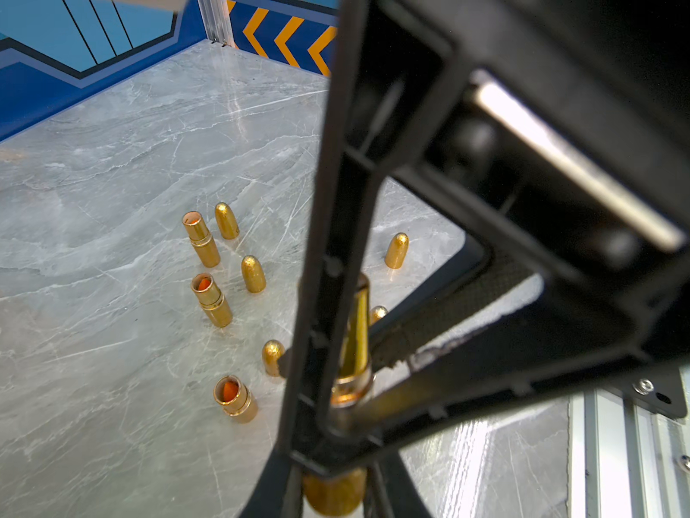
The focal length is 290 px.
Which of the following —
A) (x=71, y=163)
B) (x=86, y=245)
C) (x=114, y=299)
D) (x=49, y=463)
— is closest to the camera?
(x=49, y=463)

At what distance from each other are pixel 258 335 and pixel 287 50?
59.1cm

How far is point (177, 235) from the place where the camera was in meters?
0.31

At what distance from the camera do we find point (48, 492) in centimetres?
18.7

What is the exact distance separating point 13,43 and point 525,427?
0.73 meters

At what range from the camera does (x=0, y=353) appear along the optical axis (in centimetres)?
22.9

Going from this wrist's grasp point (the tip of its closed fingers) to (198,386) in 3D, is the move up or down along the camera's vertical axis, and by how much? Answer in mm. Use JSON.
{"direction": "down", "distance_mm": 46}

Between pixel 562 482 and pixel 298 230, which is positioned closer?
pixel 562 482

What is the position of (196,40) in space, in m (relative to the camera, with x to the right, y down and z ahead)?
(-0.324, -0.443, 0.609)

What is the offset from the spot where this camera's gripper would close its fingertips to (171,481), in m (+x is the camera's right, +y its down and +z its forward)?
(-0.115, 0.093, 0.100)

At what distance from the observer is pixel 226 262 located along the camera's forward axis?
294mm

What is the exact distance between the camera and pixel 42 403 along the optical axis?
0.21 m

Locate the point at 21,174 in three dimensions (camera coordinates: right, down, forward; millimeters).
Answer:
(-399, -97, 340)

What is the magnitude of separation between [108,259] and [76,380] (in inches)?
4.41

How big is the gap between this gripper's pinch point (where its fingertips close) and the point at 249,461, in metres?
0.15

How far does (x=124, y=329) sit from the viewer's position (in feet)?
0.82

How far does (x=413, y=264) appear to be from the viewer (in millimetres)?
311

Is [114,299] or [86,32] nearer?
[114,299]

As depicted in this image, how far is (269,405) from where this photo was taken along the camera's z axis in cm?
22.7

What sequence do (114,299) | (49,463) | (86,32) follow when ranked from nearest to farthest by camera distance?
1. (49,463)
2. (114,299)
3. (86,32)

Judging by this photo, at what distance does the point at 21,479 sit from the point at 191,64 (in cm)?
58.2

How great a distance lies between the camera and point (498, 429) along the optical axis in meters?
0.23

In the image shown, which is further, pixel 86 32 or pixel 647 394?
pixel 86 32

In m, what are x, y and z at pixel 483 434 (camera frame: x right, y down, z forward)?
(0.106, 0.126, 0.230)

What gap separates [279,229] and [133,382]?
0.596 ft

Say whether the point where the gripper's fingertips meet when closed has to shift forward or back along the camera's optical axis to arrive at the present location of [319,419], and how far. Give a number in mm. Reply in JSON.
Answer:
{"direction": "back", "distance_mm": 32}

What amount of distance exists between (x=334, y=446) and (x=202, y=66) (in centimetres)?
63.9
